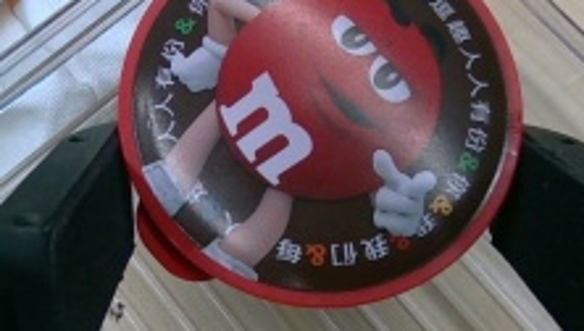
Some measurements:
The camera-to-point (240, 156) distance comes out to 3.0in.
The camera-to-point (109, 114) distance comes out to 5.9in.
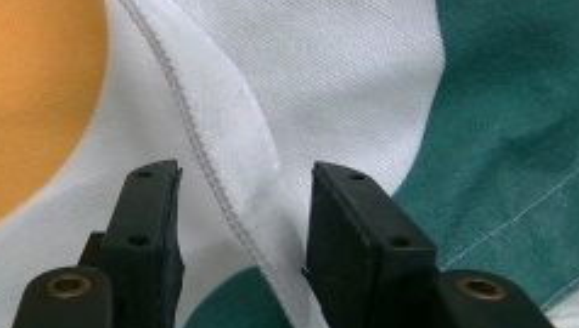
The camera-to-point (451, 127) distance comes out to 6.1in.
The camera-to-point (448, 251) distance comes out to 5.6in.
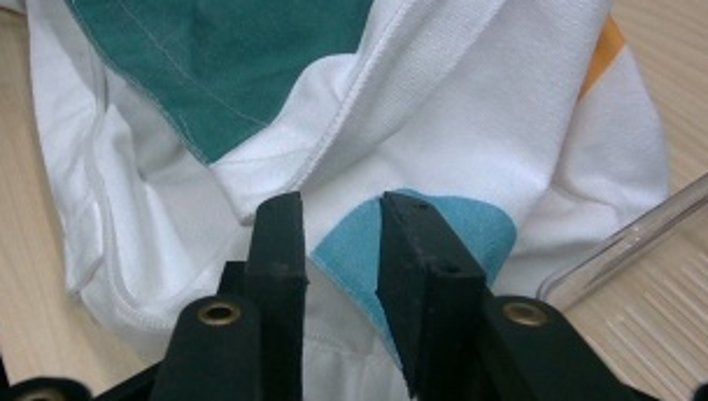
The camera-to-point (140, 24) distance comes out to 8.5in.
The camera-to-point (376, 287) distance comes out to 5.0in.
